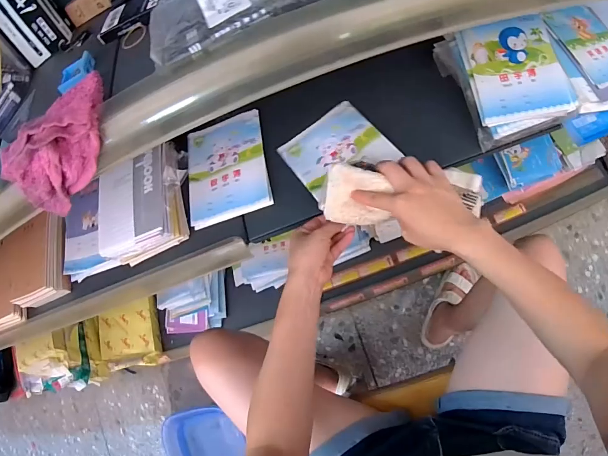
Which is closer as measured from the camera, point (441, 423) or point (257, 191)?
point (441, 423)

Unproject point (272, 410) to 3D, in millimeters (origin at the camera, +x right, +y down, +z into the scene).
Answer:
(-40, 202, 394)

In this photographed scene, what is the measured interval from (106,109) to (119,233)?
1.083 ft

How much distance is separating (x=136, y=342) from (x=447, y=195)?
954 millimetres

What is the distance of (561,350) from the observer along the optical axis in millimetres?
317

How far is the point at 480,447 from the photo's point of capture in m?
0.432

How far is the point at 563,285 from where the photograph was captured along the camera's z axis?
0.336m

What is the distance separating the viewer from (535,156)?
86.1 centimetres

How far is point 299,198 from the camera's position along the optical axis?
592mm

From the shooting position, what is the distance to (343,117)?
0.604 meters

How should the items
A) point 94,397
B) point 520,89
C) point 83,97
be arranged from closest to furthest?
point 83,97 → point 520,89 → point 94,397

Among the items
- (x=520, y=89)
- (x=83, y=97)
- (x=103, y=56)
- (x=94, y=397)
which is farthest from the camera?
(x=94, y=397)

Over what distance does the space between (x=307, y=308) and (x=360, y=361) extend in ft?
2.122

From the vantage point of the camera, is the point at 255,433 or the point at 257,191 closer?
the point at 255,433

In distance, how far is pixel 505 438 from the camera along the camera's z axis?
43.6 cm

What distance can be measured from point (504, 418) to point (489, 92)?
49.5 centimetres

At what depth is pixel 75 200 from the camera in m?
0.687

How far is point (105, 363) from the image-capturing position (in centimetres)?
99.6

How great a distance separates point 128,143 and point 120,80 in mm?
74

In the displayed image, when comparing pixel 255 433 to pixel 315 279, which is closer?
pixel 255 433

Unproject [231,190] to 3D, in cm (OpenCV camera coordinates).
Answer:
(-11.9, -6.0, 62.0)

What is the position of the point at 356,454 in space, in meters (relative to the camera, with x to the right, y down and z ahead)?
(0.066, 0.334, 0.493)

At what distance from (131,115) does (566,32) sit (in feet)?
2.199
